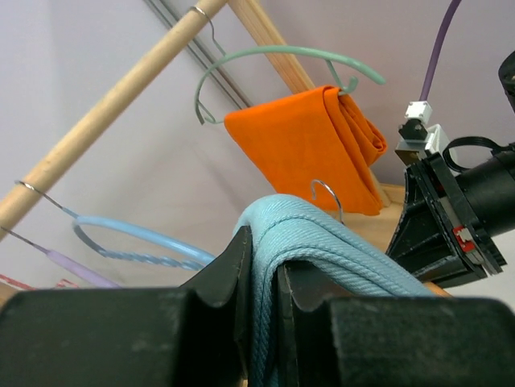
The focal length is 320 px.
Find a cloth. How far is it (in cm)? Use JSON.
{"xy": [302, 137], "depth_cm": 52.2}
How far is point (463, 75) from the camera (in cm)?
51.5
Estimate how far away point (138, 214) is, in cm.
68.2
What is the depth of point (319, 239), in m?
0.10
